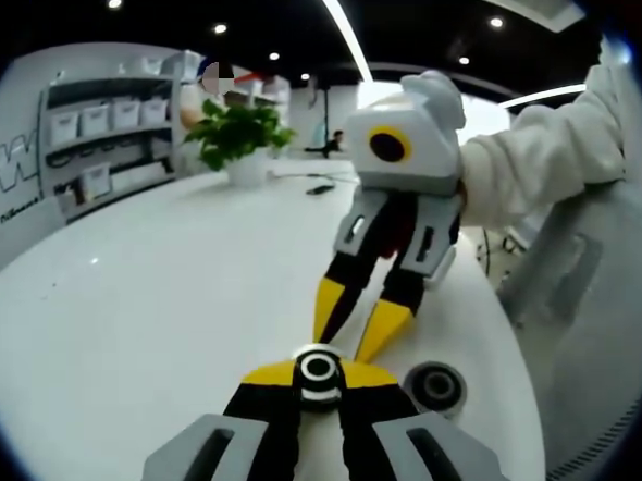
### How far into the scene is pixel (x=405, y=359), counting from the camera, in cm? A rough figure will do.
About 14 cm

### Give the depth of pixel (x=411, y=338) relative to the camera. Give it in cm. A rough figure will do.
About 16 cm

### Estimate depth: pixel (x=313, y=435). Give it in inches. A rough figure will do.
About 4 in

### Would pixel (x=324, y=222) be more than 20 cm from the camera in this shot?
Yes

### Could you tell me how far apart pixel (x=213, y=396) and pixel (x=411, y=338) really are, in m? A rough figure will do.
About 0.15 m

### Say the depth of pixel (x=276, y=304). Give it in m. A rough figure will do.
About 0.20 m

